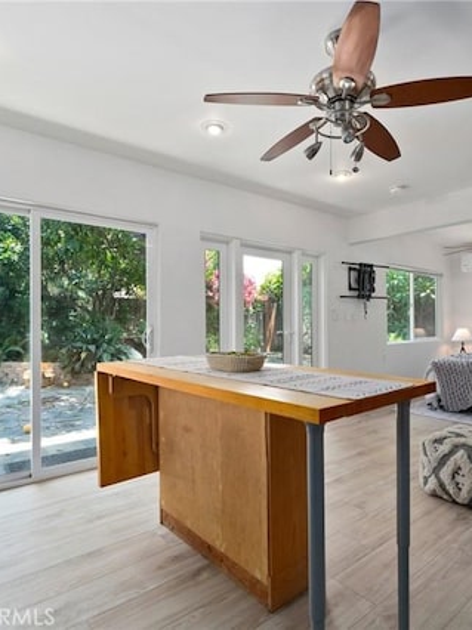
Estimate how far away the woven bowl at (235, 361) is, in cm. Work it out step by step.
Opposite edges: (207, 362), (265, 362)
Real size ≈ 25.8 cm
Apparent size = 265 − 207 = 58 px
Focal length ≈ 400 px
Distance from the camera = focal length × real size / apparent size = 400 × 25.8 / 58 = 177.9 cm
